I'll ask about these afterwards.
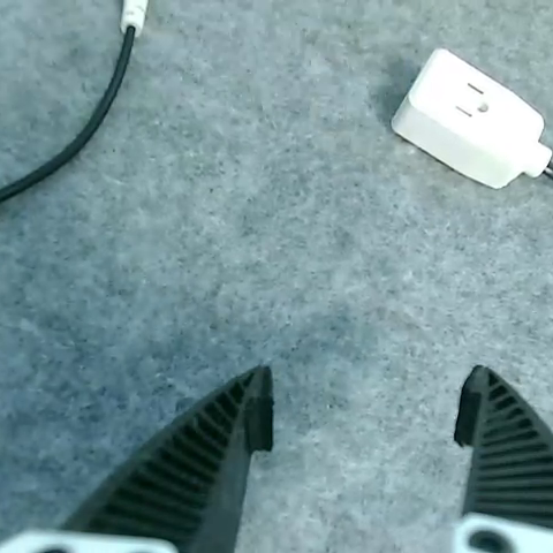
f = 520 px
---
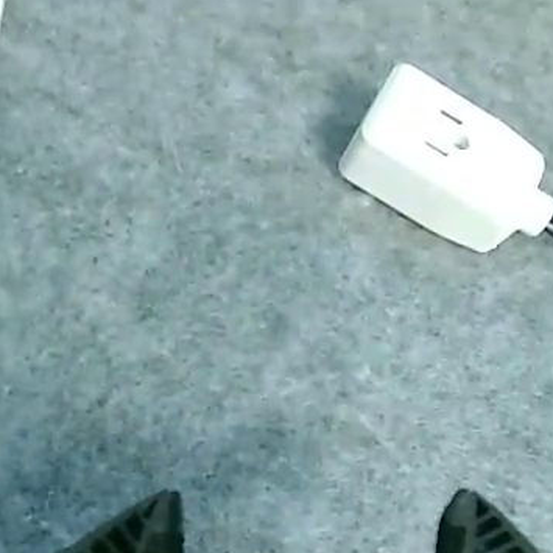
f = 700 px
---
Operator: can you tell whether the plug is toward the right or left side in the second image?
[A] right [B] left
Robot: A
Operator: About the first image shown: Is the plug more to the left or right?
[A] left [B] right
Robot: B
